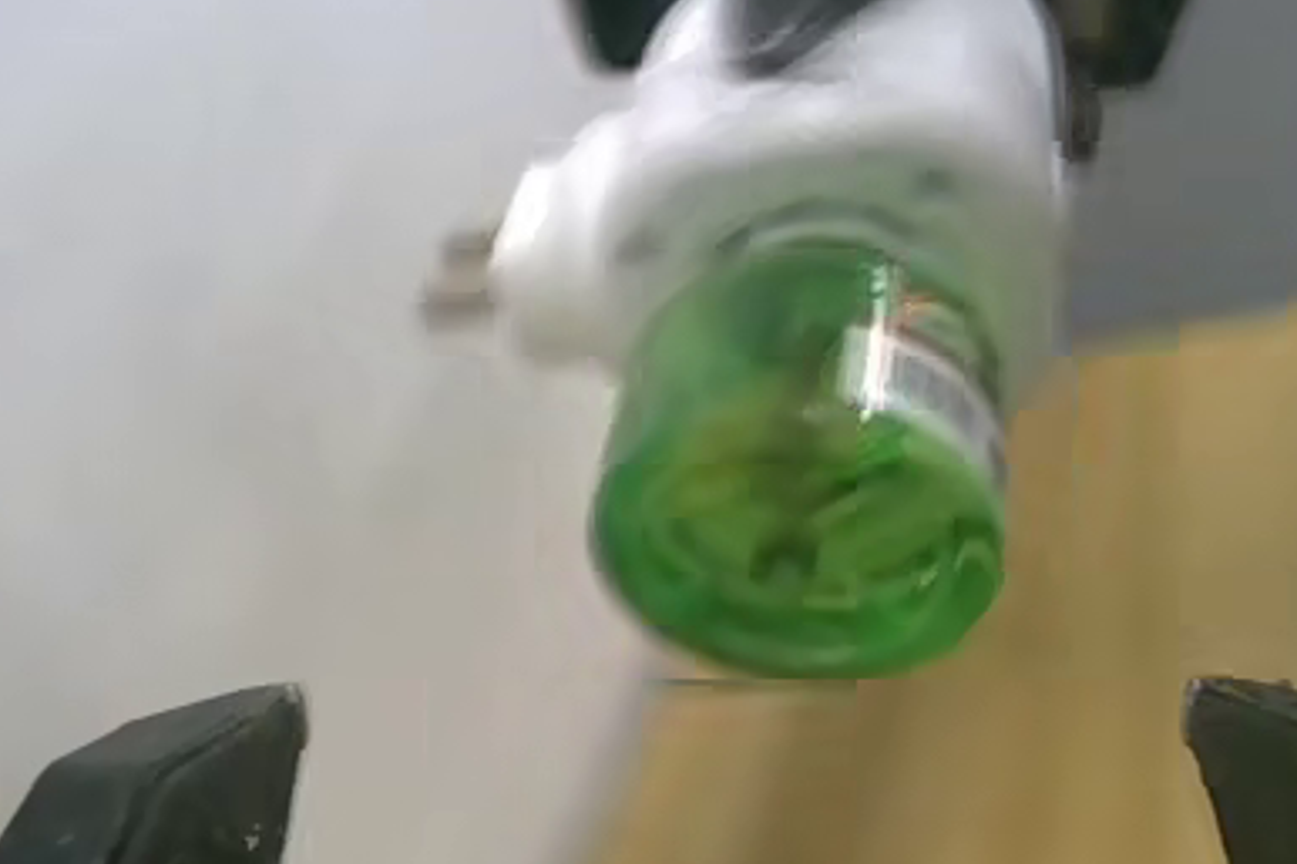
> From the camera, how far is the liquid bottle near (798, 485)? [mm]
132
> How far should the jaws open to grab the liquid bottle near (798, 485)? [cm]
3.9
